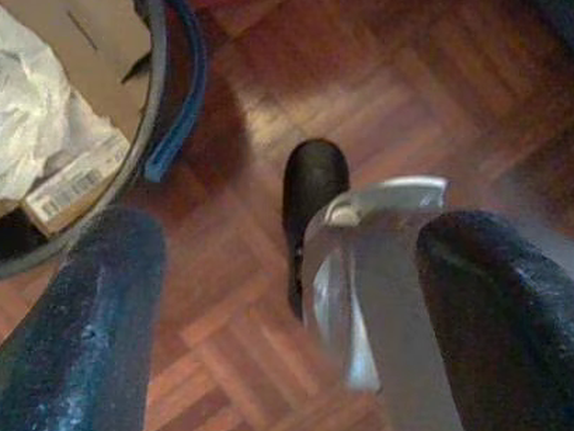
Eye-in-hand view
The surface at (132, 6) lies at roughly 41.7 centimetres from the camera.
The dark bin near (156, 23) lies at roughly 35.9 centimetres from the camera.
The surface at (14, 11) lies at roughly 47.0 centimetres from the camera.
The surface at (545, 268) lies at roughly 7.8 centimetres from the camera.
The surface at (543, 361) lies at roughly 6.6 centimetres from the camera.
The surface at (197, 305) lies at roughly 63.4 centimetres from the camera.
